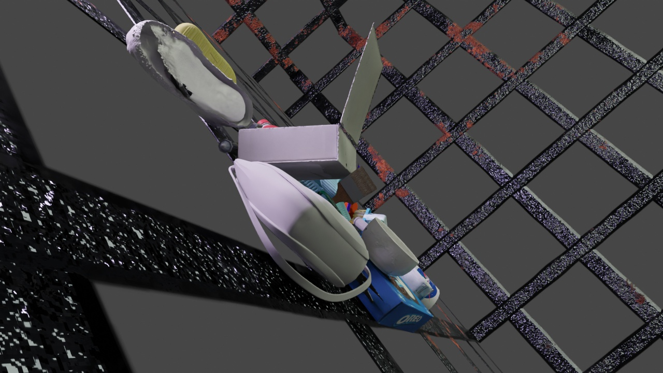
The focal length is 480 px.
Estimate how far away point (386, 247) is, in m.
0.755
